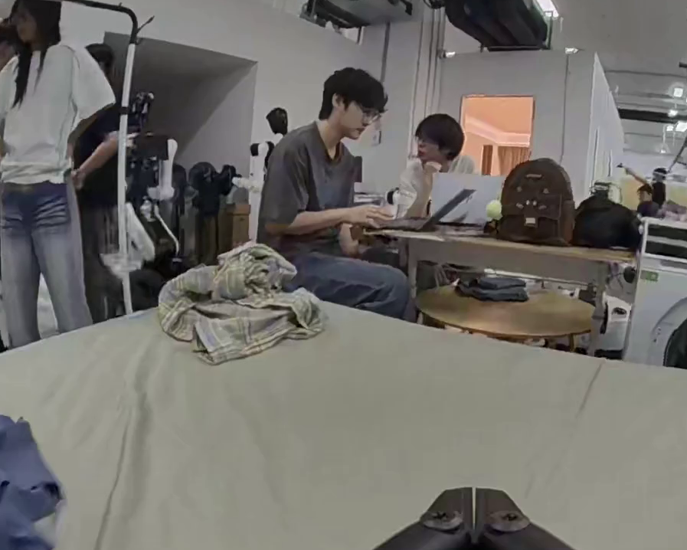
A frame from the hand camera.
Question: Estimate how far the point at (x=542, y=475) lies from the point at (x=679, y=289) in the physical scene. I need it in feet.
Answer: 2.9 ft.

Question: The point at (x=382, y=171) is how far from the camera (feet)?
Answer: 20.3 ft.

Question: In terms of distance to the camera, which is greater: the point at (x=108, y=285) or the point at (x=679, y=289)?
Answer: The point at (x=108, y=285).

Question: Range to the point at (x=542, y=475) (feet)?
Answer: 1.3 ft.

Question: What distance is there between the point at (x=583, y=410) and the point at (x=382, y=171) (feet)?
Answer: 19.3 ft.

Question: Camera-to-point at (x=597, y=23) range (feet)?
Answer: 18.5 ft.

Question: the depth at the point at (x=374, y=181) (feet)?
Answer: 20.5 ft.

